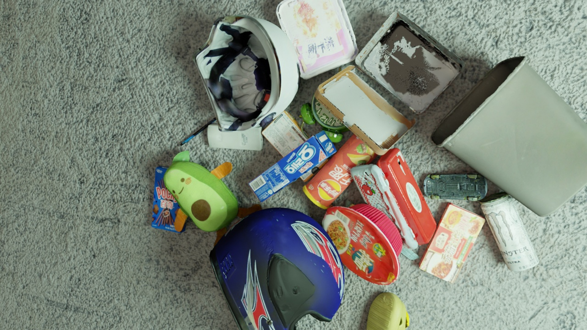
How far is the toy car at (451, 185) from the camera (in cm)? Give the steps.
Endpoints: (423, 187), (487, 187)
True size: about 12.9 cm
Apparent size = 487 - 423 = 64 px
Focal length: about 420 px
Depth = focal length * true size / apparent size = 420 * 12.9 / 64 = 84.7 cm
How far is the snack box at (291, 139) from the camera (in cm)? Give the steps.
Endpoints: (272, 121), (316, 171)
True size: about 15.1 cm
Apparent size = sqrt((316 - 272)^2 + (171 - 121)^2) = 67 px
Depth = focal length * true size / apparent size = 420 * 15.1 / 67 = 94.7 cm
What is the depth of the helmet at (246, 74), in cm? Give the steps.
Endpoints: (246, 15), (246, 129)
True size: about 23.9 cm
Apparent size = 129 - 15 = 114 px
Depth = focal length * true size / apparent size = 420 * 23.9 / 114 = 88.1 cm
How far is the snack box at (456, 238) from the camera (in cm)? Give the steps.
Endpoints: (467, 210), (436, 276)
True size: about 15.2 cm
Apparent size = sqrt((467 - 436)^2 + (276 - 210)^2) = 73 px
Depth = focal length * true size / apparent size = 420 * 15.2 / 73 = 87.5 cm
